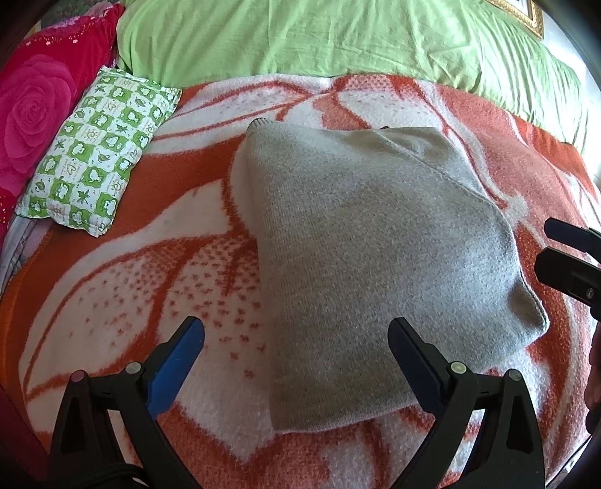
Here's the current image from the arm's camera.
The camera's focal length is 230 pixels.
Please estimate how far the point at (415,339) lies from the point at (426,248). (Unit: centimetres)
About 8.4 centimetres.
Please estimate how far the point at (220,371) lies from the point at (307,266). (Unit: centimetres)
About 10.9 centimetres.
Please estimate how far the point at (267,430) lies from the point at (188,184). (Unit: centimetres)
About 30.1 centimetres.
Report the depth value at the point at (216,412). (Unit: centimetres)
The point at (216,412) sits about 13.8 centimetres away.
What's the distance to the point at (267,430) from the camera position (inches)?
Close to 5.1 inches.
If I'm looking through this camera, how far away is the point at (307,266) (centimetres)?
The camera is 14.4 centimetres from the point at (307,266).
